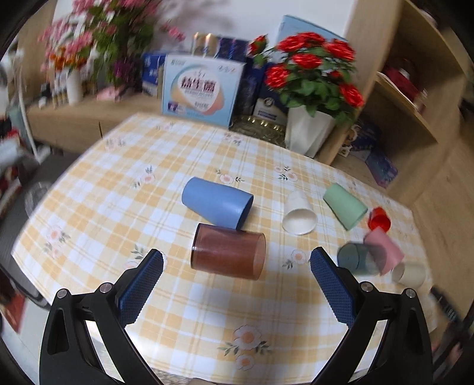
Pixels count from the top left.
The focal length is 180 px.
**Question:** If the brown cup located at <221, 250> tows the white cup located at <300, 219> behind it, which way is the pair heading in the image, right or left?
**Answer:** left

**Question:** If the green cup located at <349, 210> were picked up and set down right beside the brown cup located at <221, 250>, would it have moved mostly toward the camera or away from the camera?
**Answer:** toward the camera

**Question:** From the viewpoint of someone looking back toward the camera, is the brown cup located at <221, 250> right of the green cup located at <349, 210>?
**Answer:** yes

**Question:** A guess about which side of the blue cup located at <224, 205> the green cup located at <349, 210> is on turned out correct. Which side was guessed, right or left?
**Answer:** right

